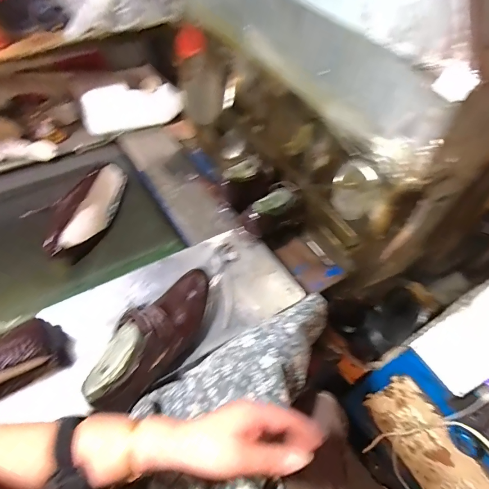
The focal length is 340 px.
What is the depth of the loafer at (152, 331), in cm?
55.1
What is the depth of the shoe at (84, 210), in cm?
76.0
